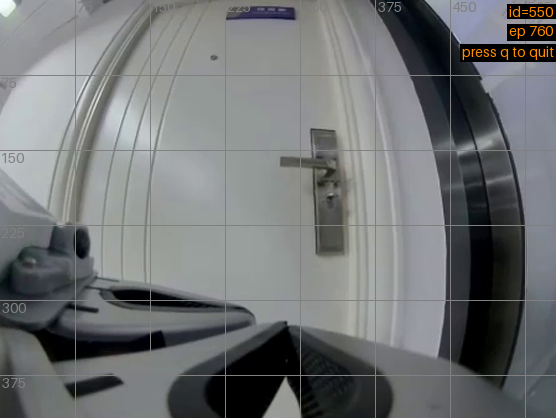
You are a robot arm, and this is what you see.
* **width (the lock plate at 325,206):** 7.7 cm
